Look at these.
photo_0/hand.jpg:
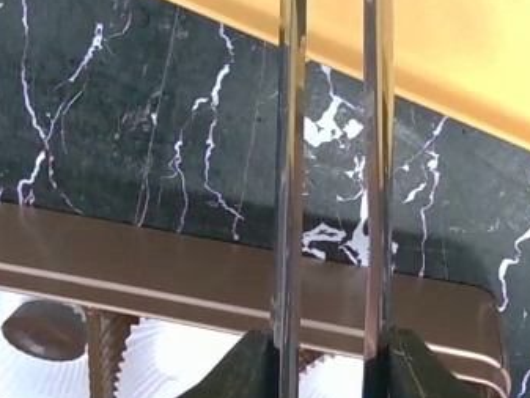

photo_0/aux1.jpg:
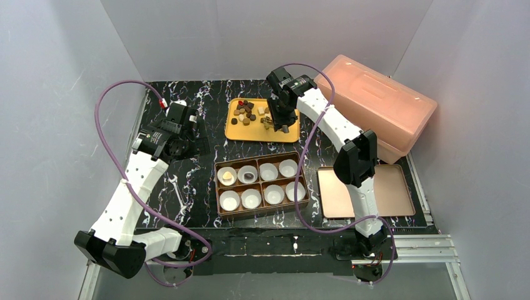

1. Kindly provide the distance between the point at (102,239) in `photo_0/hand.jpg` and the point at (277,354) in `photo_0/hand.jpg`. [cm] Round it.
17cm
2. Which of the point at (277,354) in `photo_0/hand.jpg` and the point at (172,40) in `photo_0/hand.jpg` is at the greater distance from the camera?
The point at (172,40) in `photo_0/hand.jpg`
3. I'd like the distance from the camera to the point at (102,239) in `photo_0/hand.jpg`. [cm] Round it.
29cm
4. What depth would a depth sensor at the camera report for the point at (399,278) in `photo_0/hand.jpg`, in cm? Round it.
28cm
